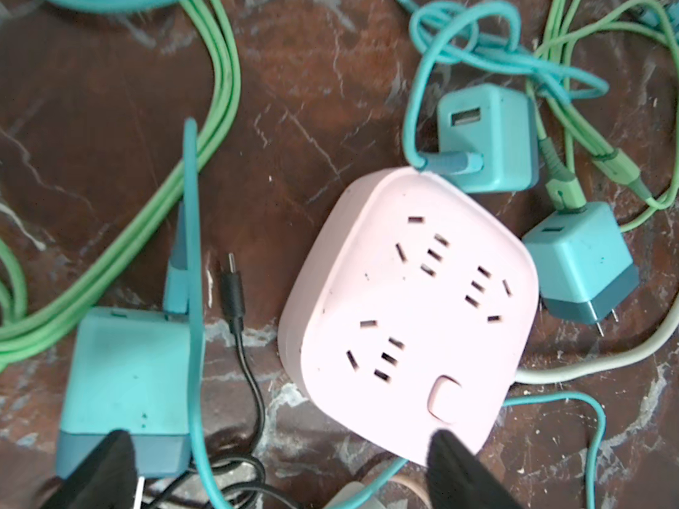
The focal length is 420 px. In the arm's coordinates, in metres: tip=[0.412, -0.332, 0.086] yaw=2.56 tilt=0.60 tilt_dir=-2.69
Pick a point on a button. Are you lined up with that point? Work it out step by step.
Button: pixel (445, 403)
Going straight down, the gripper lands at: (213, 363)
Gap right in the image ≈ 0.087 m
Gap up in the image ≈ -0.016 m
Image right, in the arm's axes = (cos(yaw), sin(yaw)) = (cos(2.56), sin(2.56)) = (-0.836, 0.549)
Image up, in the arm's axes = (-sin(yaw), cos(yaw)) = (-0.549, -0.836)
Move = gap right × image right + gap up × image up = 0.087 × (-0.836, 0.549) + (-0.016) × (-0.549, -0.836) = (-0.064, 0.061) m
Target = tip + move = (0.412, -0.332) + (-0.064, 0.061) = (0.348, -0.271) m
Length of the move = √((-0.064)² + 0.061²) = 0.088 m
Lined up (within 0.02 m)? 0.088 ≥ 0.02, so no
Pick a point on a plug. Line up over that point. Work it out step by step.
Plug: pixel (588, 275)
Going straight down, the gripper lands at: (213, 363)
Gap right in the image ≈ 0.175 m
Gap up in the image ≈ 0.028 m
Image right, in the arm's axes = (cos(yaw), sin(yaw)) = (cos(2.56), sin(2.56)) = (-0.836, 0.549)
Image up, in the arm's axes = (-sin(yaw), cos(yaw)) = (-0.549, -0.836)
Move = gap right × image right + gap up × image up = 0.175 × (-0.836, 0.549) + 0.028 × (-0.549, -0.836) = (-0.162, 0.073) m
Target = tip + move = (0.412, -0.332) + (-0.162, 0.073) = (0.250, -0.259) m
Length of the move = √((-0.162)² + 0.073²) = 0.178 m
Lined up before the move (within 0.02 m)? 0.178 ≥ 0.02, so no
